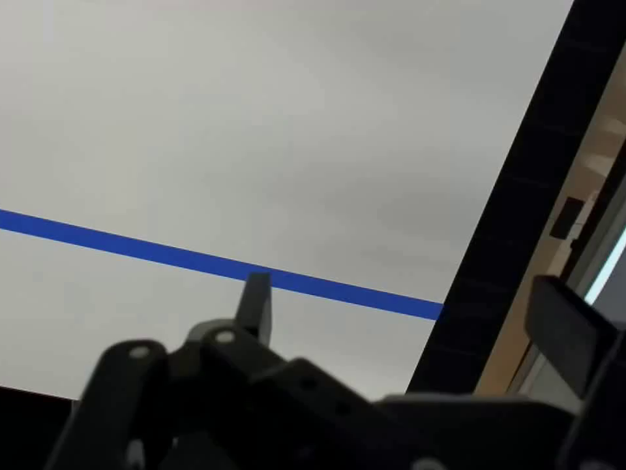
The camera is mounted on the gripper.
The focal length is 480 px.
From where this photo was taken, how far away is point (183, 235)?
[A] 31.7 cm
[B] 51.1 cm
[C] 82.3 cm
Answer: B
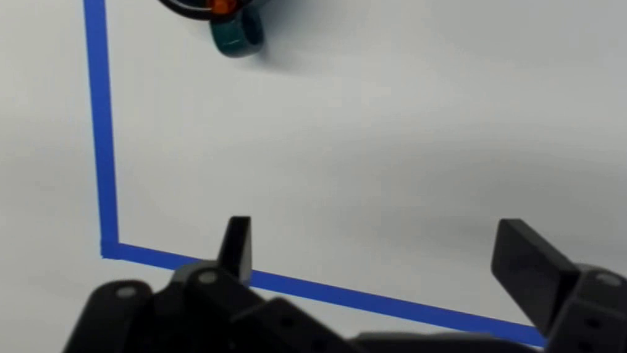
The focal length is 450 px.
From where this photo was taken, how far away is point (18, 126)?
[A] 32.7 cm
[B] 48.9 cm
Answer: B
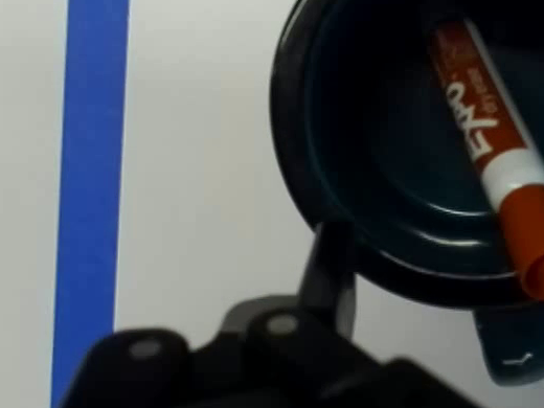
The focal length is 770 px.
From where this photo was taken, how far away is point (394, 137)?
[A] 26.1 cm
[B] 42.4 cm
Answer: A
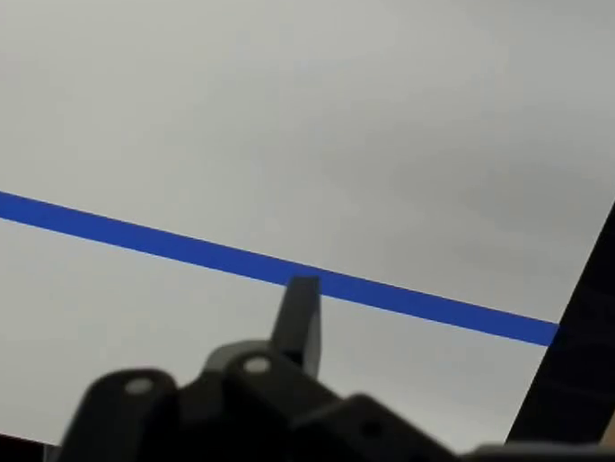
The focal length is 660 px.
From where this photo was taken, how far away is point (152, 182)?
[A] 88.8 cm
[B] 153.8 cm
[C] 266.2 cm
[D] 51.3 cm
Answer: D
